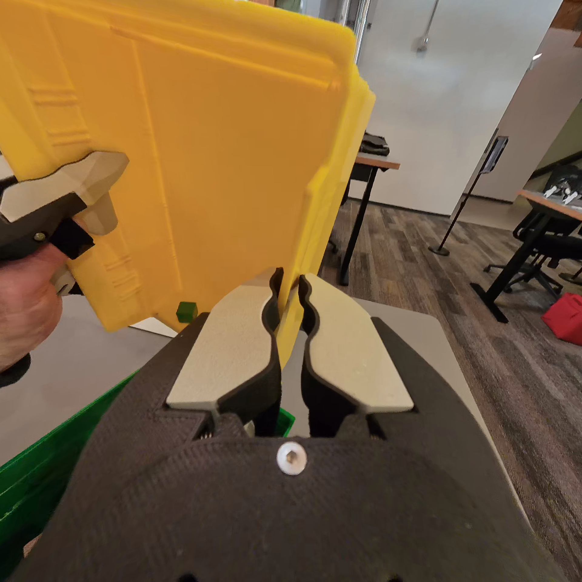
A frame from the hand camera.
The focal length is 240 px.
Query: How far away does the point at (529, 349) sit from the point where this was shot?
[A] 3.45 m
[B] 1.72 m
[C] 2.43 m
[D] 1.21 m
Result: B
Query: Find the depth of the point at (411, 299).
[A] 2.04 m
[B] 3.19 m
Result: A
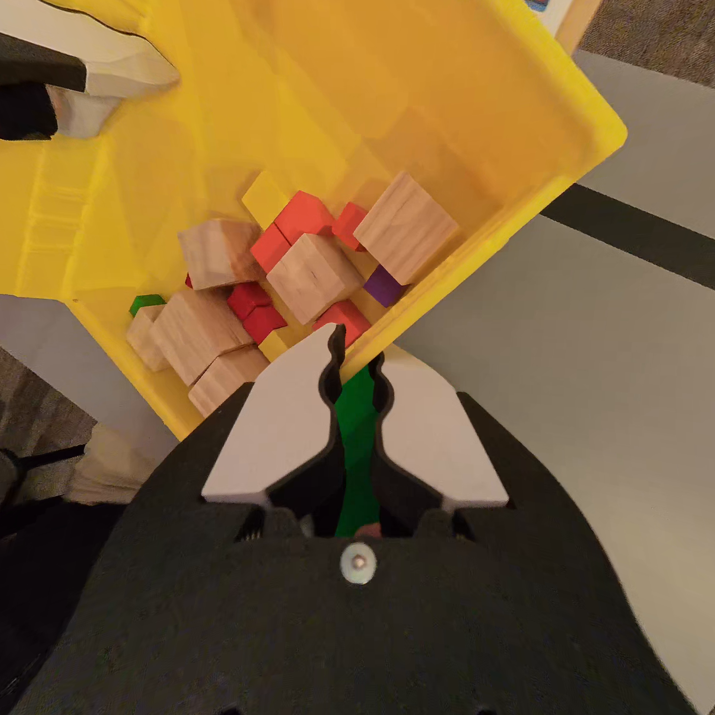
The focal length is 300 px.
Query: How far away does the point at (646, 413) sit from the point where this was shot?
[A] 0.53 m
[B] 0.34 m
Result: B
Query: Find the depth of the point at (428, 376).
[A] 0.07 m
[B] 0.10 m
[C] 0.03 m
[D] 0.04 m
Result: B
